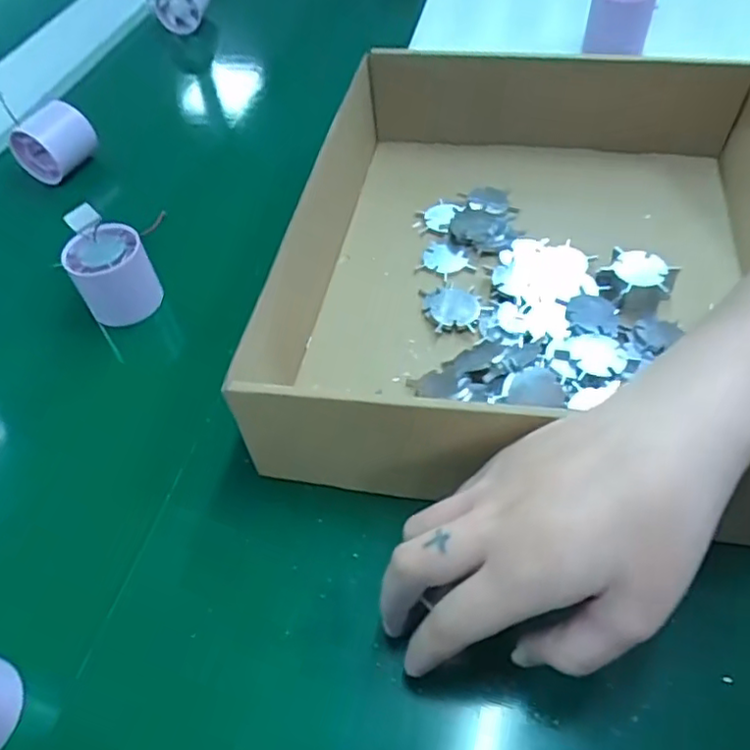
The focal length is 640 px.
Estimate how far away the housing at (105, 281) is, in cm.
46.8
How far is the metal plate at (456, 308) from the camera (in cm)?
42.7
